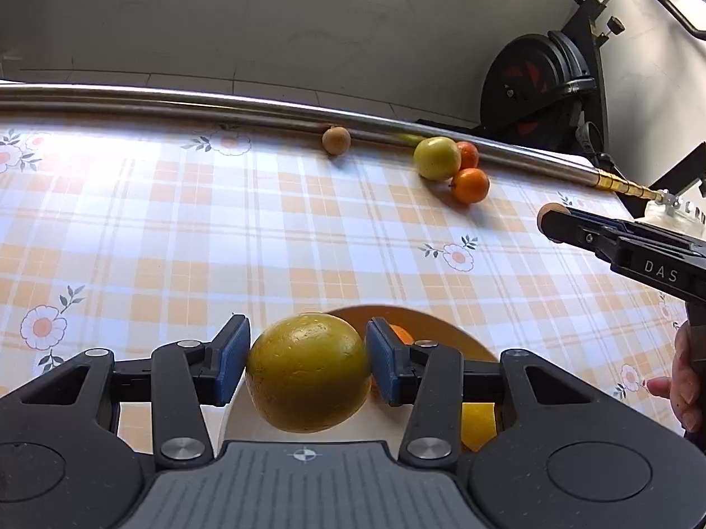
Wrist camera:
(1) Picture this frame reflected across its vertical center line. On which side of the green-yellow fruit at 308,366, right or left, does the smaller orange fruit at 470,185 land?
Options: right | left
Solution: left
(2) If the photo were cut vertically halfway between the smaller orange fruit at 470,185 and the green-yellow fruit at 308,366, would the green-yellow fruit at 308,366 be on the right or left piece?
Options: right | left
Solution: left
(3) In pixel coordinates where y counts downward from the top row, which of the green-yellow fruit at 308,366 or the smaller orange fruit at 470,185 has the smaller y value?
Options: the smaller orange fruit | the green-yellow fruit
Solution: the smaller orange fruit
